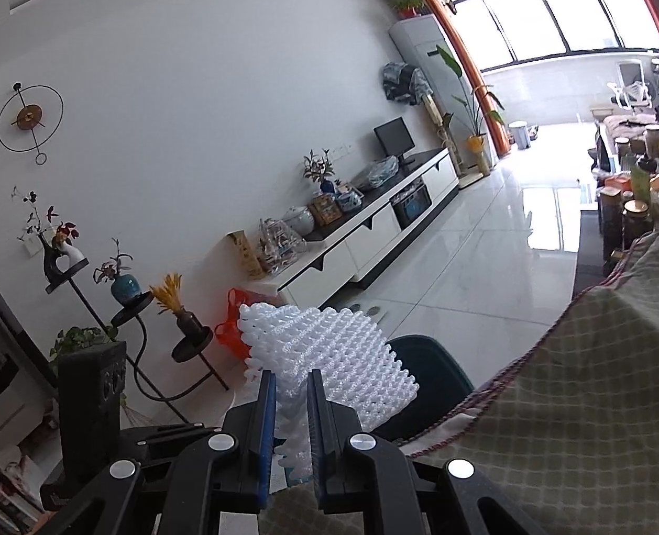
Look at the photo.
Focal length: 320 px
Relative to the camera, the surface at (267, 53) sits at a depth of 6 ft.
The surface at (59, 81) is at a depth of 3 ft.
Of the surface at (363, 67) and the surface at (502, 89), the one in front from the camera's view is the surface at (363, 67).
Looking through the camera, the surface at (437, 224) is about 8 ft away.
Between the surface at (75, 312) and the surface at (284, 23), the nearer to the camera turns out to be the surface at (75, 312).
